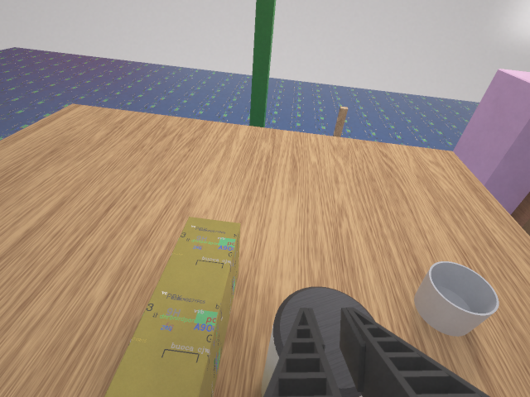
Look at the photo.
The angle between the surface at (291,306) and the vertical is 89 degrees.
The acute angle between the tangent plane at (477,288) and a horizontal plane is 87 degrees.
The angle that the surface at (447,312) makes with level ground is 87 degrees.
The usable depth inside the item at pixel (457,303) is 4.0 cm.
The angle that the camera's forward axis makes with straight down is 53 degrees.
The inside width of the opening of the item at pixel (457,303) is 6.3 cm.
